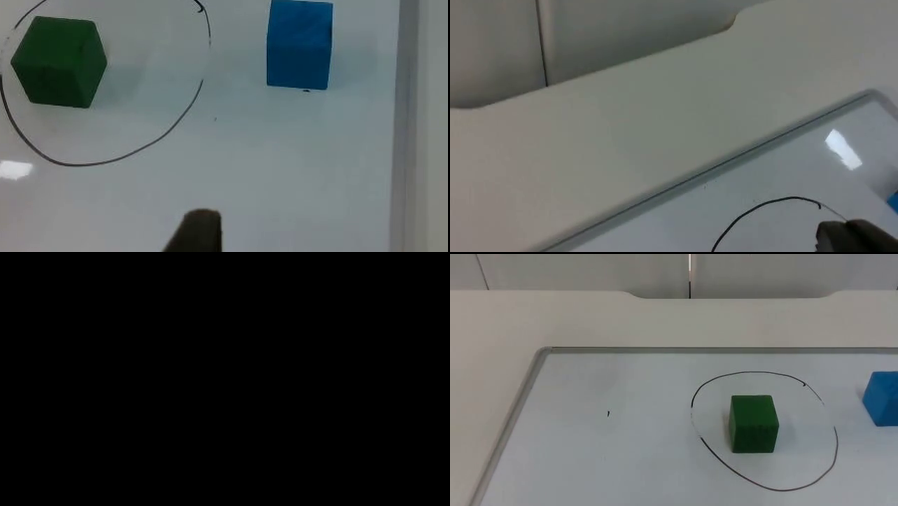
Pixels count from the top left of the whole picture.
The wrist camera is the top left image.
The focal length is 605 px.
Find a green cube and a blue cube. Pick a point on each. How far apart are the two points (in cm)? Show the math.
Green cube: at (59, 61), depth: about 44.2 cm
Blue cube: at (298, 43), depth: about 44.4 cm
Offset in the image plane: about 17.5 cm
Depth offset = 44.4 - 44.2 = 0.2 cm
Total distance = sqrt(offset in the image plane^2 + depth offset^2) = sqrt(17.5^2 + 0.2^2) = 17.5 cm
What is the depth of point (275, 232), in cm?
40.1
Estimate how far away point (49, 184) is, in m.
0.435
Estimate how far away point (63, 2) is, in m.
0.562
